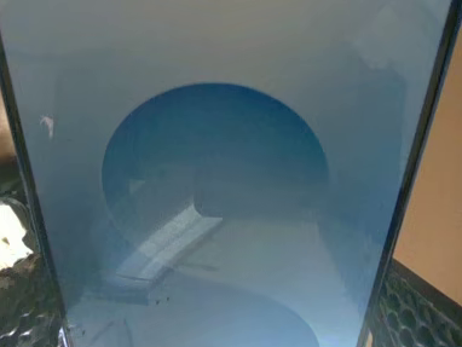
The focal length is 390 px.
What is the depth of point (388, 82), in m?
0.065
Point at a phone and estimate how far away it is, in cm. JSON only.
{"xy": [220, 51], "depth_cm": 6.3}
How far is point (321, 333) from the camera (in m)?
0.091
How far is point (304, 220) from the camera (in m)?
0.078
